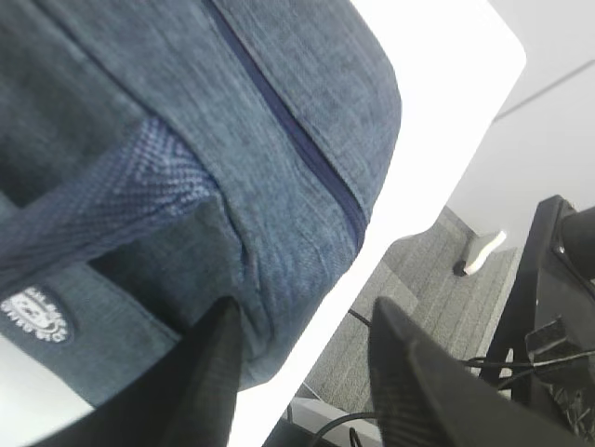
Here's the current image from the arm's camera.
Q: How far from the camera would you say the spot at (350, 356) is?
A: 1068 millimetres
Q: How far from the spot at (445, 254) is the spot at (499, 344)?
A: 1017 millimetres
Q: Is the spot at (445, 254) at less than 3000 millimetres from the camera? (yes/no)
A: Yes
